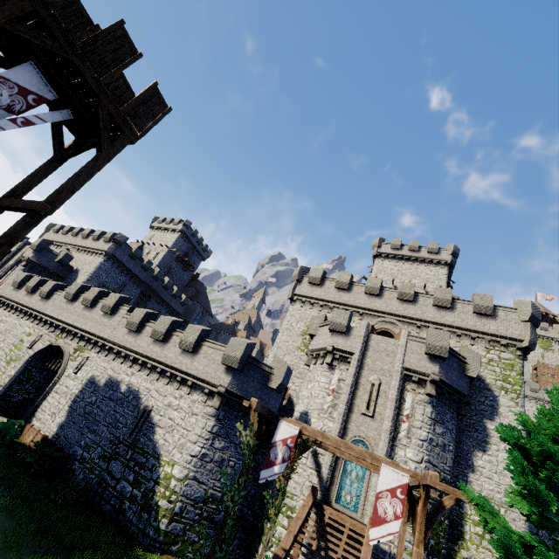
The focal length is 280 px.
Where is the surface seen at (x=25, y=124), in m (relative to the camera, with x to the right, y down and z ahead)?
(-8.74, -5.34, 9.63)

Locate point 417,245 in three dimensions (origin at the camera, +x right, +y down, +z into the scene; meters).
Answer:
(20.36, -4.98, 41.38)

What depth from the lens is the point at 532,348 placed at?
2127cm

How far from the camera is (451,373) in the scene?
63.4ft

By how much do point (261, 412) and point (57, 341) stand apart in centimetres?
2458

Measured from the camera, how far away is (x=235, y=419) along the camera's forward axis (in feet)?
59.4

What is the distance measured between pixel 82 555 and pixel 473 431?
912 inches

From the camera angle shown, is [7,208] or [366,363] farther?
[366,363]

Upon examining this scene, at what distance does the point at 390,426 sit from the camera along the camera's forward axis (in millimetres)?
17594

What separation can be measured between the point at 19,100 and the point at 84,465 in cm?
2027

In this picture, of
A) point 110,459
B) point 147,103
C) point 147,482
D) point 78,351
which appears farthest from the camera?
point 78,351

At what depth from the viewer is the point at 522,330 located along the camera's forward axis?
71.9ft

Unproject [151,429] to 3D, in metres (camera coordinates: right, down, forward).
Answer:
(-8.31, 9.72, 18.14)

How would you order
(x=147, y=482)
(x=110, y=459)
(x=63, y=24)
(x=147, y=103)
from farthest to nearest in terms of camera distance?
(x=110, y=459)
(x=147, y=482)
(x=147, y=103)
(x=63, y=24)

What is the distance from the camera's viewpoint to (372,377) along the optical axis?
19938mm

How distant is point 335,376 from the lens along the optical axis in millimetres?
20562

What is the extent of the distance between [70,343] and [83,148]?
2059 cm

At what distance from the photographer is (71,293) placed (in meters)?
27.4

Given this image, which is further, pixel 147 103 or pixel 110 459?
pixel 110 459

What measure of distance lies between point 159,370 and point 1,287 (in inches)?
1079

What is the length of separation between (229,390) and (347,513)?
967 centimetres

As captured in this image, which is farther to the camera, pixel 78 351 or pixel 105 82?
pixel 78 351

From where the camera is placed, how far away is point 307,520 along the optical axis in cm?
1396
